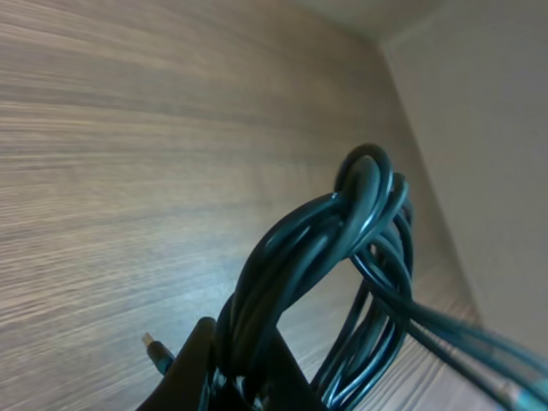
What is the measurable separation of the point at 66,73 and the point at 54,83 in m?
0.016

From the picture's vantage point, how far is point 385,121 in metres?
0.757

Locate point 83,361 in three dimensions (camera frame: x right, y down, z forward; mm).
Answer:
(-126, 104, 233)

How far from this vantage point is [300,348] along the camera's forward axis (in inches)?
15.36

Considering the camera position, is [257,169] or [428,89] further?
[428,89]

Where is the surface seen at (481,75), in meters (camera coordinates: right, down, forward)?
(0.408, -0.257, 0.772)

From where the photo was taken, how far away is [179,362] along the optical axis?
6.7 cm

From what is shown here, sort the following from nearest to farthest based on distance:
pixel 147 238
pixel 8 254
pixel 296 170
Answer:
pixel 8 254 → pixel 147 238 → pixel 296 170

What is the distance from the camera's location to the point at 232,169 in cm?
39.4

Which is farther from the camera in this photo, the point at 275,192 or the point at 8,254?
the point at 275,192

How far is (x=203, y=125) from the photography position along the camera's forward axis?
382mm

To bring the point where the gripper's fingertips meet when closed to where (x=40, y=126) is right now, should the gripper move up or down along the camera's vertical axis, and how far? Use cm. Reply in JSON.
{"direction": "up", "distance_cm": 9.3}

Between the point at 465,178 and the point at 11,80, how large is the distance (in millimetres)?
807

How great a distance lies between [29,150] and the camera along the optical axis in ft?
0.806

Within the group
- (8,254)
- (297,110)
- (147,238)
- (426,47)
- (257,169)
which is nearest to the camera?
(8,254)

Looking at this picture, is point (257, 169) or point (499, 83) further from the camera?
point (499, 83)

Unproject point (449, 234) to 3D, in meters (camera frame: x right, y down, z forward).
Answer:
(0.371, 0.062, 0.825)

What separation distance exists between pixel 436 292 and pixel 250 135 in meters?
0.471

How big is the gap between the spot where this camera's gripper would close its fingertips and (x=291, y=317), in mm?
312

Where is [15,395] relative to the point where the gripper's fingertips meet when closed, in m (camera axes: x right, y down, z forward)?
(-0.141, 0.078, 0.106)

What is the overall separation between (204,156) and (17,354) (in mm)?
230

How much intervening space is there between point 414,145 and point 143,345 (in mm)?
743

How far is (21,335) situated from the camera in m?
0.212

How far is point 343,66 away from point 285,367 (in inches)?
27.30

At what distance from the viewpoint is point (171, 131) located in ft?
1.141

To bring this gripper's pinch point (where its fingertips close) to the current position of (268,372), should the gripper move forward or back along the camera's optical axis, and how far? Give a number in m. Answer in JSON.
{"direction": "back", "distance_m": 0.029}

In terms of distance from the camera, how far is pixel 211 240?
0.345m
